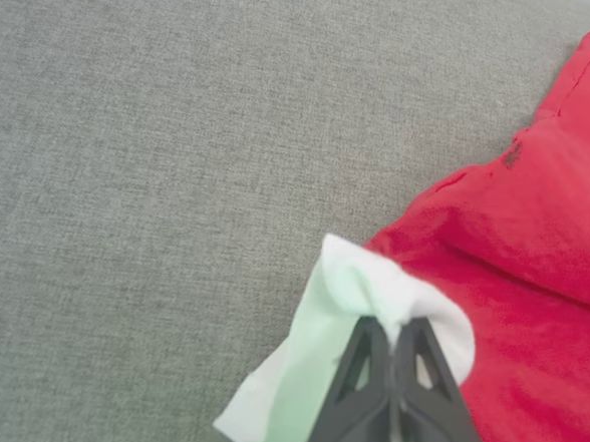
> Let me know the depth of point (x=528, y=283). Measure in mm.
The depth is 164mm.
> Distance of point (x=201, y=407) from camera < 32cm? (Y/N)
Y
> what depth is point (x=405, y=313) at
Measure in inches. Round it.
Somewhere near 4in.
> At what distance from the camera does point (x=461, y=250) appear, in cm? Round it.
I'd say 16cm.
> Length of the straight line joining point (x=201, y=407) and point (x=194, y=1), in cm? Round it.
Roughly 18cm in a straight line.
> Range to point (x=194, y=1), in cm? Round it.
Close to 24cm.
